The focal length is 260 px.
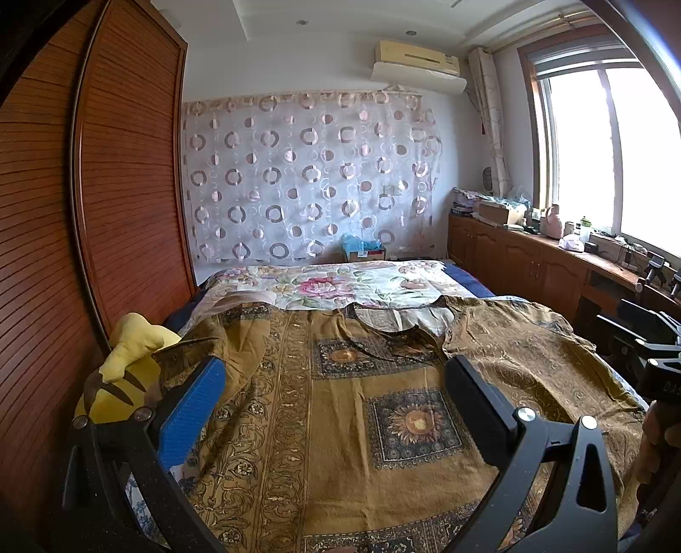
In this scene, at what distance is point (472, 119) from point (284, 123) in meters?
1.759

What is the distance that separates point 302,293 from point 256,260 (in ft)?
3.471

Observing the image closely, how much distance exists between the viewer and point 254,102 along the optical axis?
1.661 m

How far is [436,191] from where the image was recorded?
6.986 ft

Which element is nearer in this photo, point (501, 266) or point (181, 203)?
point (181, 203)

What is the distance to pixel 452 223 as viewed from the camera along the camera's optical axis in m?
2.186

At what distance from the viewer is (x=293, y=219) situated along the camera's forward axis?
6.752 feet

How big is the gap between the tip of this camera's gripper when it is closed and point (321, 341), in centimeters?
26.6

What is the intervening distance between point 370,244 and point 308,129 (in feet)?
3.512

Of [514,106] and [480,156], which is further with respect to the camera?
[480,156]

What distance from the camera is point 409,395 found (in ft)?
0.895

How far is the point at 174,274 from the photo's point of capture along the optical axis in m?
1.038

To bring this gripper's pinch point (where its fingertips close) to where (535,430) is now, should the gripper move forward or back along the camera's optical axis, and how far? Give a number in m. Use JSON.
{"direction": "back", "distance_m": 0.080}

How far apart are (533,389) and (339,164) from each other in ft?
6.717

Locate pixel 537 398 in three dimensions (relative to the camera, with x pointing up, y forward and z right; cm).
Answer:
(-13.9, 23.4, 25.3)

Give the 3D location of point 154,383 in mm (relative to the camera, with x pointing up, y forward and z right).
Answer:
(-129, 275, -240)

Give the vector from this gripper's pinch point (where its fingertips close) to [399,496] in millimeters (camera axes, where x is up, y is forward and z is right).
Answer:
(-139, 31, 54)

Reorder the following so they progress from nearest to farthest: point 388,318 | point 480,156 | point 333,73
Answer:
point 388,318, point 333,73, point 480,156

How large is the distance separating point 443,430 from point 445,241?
2352mm

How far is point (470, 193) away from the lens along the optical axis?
1953 millimetres

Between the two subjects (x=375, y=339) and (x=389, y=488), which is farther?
(x=375, y=339)

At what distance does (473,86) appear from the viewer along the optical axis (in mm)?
1665

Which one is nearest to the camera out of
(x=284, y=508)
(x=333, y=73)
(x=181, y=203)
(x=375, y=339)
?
(x=284, y=508)

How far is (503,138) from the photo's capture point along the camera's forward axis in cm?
166.5

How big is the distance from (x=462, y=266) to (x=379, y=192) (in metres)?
0.951

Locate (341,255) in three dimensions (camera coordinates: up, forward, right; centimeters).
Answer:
(26.6, 220.9, 6.2)

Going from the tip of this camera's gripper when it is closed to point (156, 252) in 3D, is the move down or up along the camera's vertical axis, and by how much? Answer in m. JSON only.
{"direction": "up", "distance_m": 0.173}
